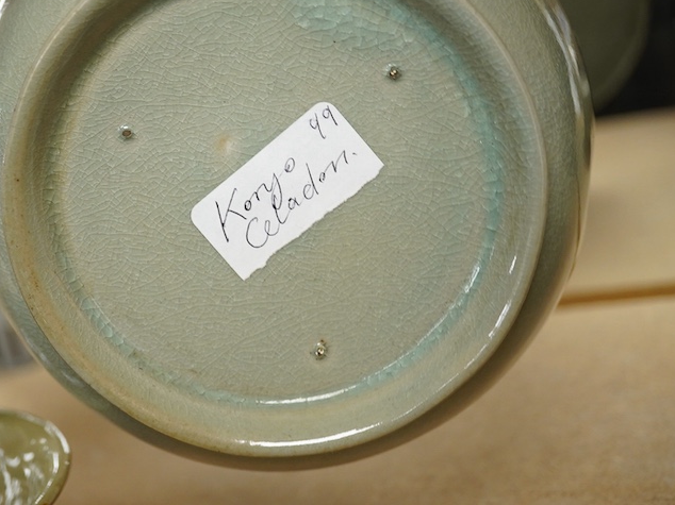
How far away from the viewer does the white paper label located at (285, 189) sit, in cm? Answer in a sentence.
From the viewpoint of this photo, the white paper label located at (285, 189) is 34.7 cm away.

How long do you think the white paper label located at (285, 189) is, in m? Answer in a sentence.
Based on the photo, the length of the white paper label located at (285, 189) is estimated at 0.044 m.

